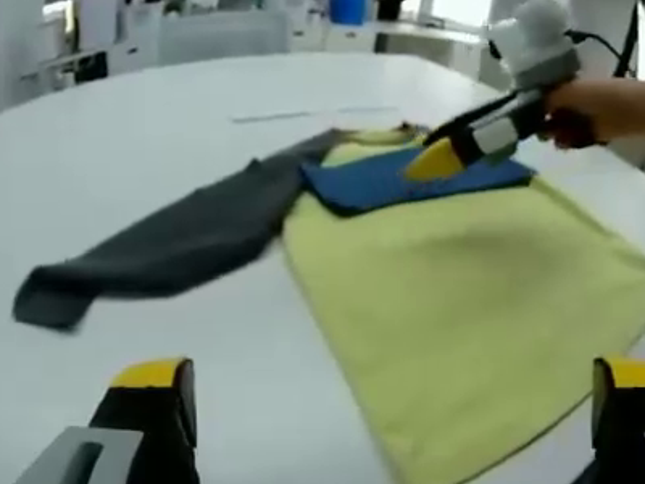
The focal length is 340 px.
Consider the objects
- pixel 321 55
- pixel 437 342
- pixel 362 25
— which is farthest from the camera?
pixel 362 25

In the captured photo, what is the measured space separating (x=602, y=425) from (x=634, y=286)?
0.29 meters

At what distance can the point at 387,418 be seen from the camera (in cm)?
17.5

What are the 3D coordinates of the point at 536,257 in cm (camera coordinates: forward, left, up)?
(27.7, -19.9, -1.7)

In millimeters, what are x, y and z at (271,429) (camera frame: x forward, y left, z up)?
(174, 33, -106)

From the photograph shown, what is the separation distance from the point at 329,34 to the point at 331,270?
2420 millimetres

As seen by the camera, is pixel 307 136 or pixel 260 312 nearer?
pixel 260 312

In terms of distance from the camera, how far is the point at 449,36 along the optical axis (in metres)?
2.53

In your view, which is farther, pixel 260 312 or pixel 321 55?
pixel 321 55

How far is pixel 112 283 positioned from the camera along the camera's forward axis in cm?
24.2

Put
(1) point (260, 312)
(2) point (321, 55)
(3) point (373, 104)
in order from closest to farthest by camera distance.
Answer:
(1) point (260, 312), (3) point (373, 104), (2) point (321, 55)

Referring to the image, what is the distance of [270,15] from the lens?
1025 mm

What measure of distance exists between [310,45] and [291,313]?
2395 millimetres

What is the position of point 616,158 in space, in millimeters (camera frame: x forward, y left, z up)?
(505, -609, 170)

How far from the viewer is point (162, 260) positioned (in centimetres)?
25.4

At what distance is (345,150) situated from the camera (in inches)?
16.18

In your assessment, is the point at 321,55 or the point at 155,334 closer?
the point at 155,334

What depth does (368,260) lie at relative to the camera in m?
0.28

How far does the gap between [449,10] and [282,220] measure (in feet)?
18.42

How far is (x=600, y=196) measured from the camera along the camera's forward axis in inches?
14.65

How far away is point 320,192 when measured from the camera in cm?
34.0

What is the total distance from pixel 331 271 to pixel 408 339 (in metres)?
0.08

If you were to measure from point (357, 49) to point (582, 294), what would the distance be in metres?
2.54
